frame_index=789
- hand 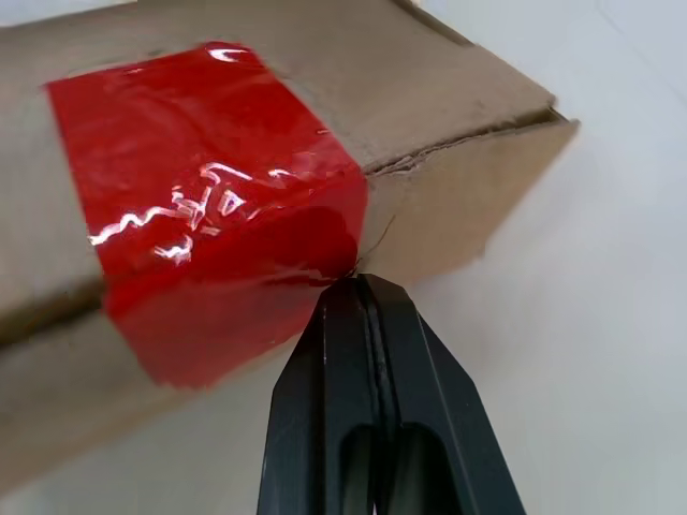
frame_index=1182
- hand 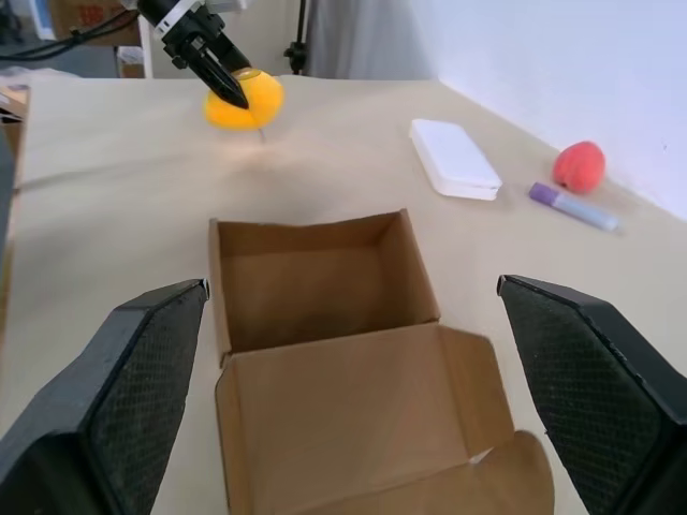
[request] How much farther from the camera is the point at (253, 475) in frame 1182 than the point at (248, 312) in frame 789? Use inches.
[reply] 5.3
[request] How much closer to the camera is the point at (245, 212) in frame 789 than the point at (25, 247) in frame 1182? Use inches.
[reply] 11.3
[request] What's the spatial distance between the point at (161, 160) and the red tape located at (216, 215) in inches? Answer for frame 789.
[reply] 0.7
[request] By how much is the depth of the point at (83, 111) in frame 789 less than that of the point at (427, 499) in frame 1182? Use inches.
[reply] 6.3
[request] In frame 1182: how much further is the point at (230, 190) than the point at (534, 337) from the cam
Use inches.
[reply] 14.5
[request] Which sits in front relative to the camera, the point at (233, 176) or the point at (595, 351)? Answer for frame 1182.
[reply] point at (595, 351)
